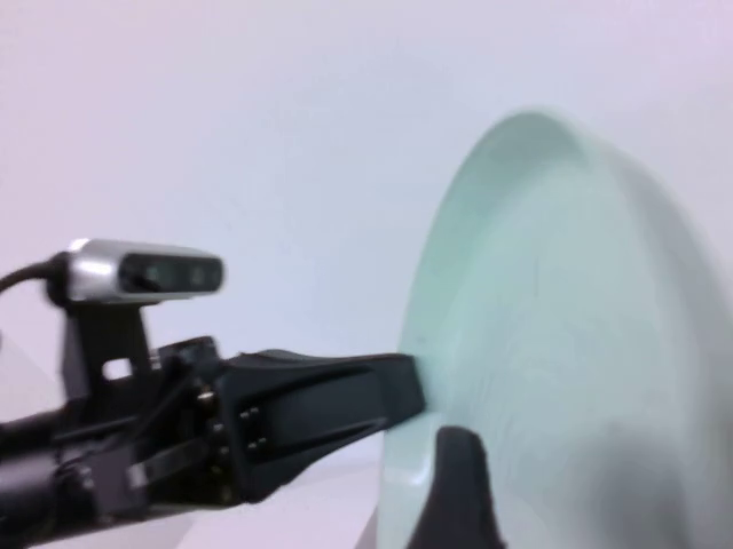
Question: Tell me which of the spot at pixel <614, 34> and the spot at pixel <373, 450> is more distant from the lens.
Answer: spot at pixel <373, 450>

Question: Would the spot at pixel <338, 380> be more than 100 millimeters from the camera in this shot?
Answer: yes

Question: how far away is the spot at pixel <562, 86> from the camera in this shot
I need it in millimetres. Digits only.
Answer: 544

